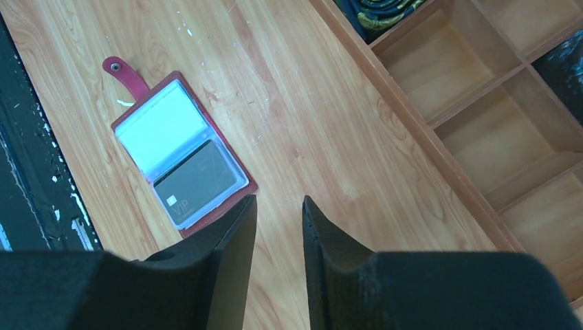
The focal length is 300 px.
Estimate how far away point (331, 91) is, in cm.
29.6
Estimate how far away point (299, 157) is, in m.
0.305
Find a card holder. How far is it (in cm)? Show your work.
Position in the image: (168, 134)
Endpoints: (132, 159), (204, 109)
Size in the image = sqrt((204 - 132)**2 + (159 - 109)**2) = 88 px
Actual size ~ 10.0 cm
Depth = focal length * actual size / size in the image = 300 * 10.0 / 88 = 34.1 cm
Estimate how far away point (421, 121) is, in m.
0.236
